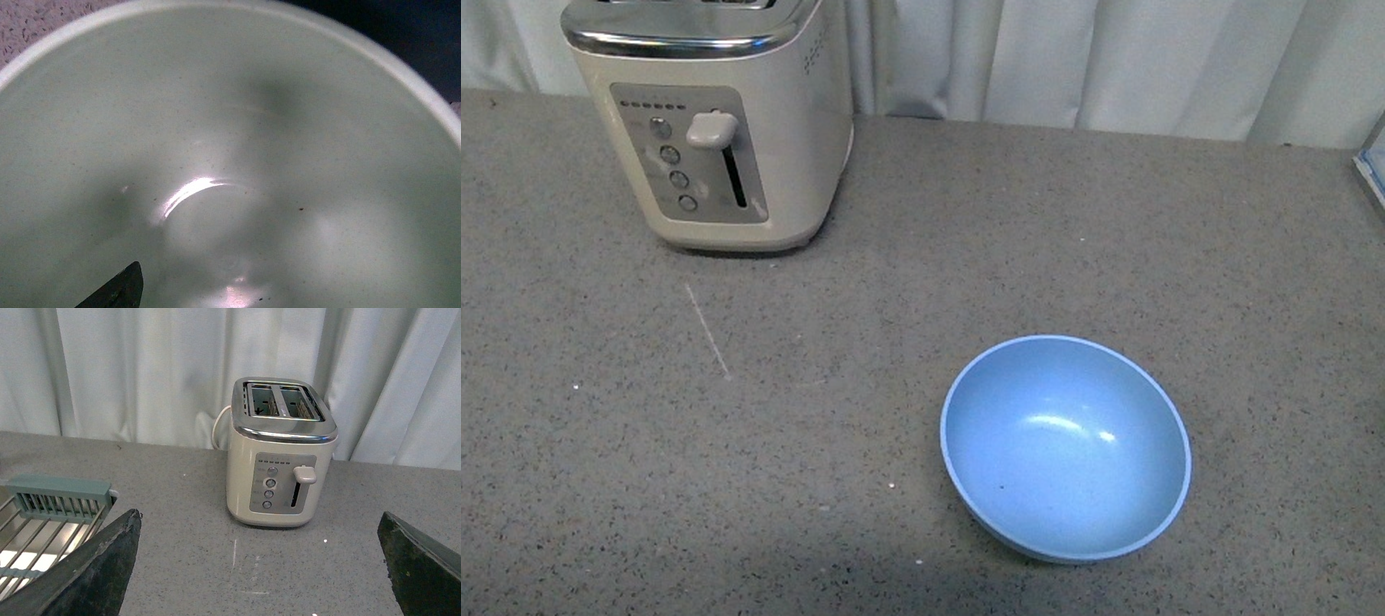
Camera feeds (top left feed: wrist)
How far apart are the jaw tips and the round pale green matte bowl at (306, 203)?

about 30 mm

